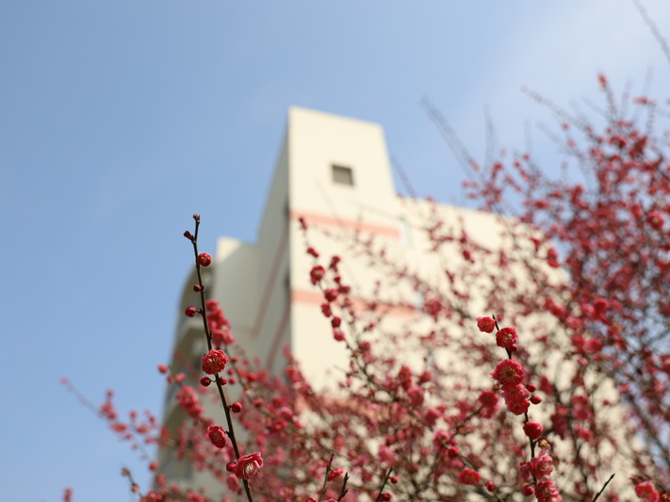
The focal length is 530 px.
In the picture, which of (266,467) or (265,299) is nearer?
(266,467)

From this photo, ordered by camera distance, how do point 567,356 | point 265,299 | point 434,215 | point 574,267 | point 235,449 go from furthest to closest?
point 265,299
point 434,215
point 574,267
point 567,356
point 235,449

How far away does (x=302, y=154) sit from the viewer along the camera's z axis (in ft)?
45.0

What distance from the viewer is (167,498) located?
14.6ft

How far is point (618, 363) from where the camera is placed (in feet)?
18.9

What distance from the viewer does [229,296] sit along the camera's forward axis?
15367mm

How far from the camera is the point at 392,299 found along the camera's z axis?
1143 centimetres

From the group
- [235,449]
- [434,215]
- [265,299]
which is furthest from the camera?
[265,299]

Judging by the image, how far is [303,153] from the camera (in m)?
13.8

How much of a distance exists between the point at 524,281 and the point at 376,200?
14.0 feet

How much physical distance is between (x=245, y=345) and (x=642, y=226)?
10.8 m

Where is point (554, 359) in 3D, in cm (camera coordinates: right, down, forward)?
(524, 259, 1273)

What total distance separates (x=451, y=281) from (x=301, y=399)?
4.01m

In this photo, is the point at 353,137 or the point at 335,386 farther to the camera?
the point at 353,137

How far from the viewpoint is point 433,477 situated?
338 cm

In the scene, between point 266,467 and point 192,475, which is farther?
point 192,475

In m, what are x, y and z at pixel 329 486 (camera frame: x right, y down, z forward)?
(-0.05, 2.02, 4.53)

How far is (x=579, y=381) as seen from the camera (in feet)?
13.4

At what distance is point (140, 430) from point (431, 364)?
468 cm

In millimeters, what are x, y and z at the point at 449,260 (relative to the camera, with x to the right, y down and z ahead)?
(2938, 240, 13582)

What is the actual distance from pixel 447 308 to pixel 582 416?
2.95 m

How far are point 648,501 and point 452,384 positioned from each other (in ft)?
26.1

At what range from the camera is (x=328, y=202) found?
1233 centimetres
